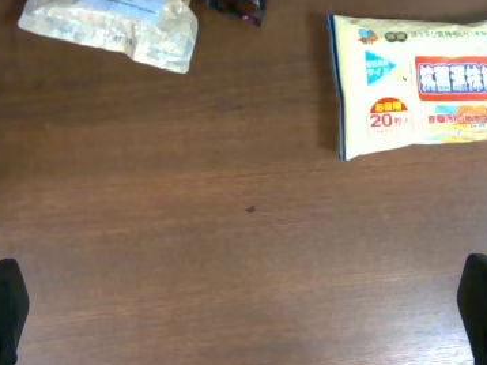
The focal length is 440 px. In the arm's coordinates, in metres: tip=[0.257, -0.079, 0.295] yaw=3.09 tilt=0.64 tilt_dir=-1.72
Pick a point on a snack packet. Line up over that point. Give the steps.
Snack packet: at (442, 83)
Going straight down, the gripper lands at: (217, 222)
Error right in the image ≈ 0.199 m
Error up in the image ≈ 0.125 m
Image right, in the arm's axes = (cos(yaw), sin(yaw)) = (cos(3.09), sin(3.09)) = (-0.999, 0.052)
Image up, in the arm's axes = (-sin(yaw), cos(yaw)) = (-0.052, -0.999)
Move = error right × image right + error up × image up = 0.199 × (-0.999, 0.052) + 0.125 × (-0.052, -0.999) = (-0.205, -0.115) m
Goal = tip + move = (0.257, -0.079) + (-0.205, -0.115) = (0.052, -0.194) m
Distance to move = √((-0.205)² + (-0.115)²) = 0.235 m
Lined up before moving (within 0.02 m)? 0.235 ≥ 0.02, so no
